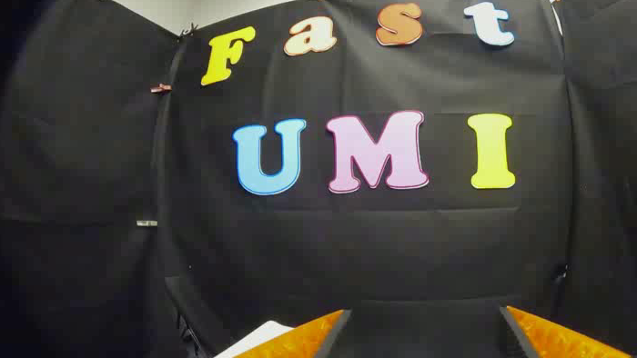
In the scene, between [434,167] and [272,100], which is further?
[272,100]

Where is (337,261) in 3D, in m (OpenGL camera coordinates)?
(0.056, -0.358, -1.090)

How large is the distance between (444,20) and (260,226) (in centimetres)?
124.3

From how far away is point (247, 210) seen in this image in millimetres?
1233

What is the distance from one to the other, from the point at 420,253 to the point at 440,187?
283mm

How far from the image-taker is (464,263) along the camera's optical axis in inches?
35.98

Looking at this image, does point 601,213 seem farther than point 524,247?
No

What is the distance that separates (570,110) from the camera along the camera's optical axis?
2.516ft

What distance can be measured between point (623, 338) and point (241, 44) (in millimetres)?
2132

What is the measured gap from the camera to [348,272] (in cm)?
107.5

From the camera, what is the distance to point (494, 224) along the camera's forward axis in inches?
34.43

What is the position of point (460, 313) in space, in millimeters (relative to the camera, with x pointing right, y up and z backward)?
(494, -604, -918)

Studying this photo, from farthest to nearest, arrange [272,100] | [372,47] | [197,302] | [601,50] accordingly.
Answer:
[197,302] > [272,100] > [372,47] > [601,50]

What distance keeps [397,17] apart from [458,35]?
0.282 meters

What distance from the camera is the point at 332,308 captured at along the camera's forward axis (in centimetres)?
111.1

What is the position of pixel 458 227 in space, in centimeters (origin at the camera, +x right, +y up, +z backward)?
(47.6, -19.9, -92.3)

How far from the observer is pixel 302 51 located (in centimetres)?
118.1

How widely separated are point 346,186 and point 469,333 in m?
0.832

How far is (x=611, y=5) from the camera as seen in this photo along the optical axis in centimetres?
42.9

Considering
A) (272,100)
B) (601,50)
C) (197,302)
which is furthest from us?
(197,302)

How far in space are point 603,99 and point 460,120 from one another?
54.5cm

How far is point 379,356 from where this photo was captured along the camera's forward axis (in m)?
1.039

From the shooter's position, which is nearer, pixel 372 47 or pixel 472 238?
pixel 472 238
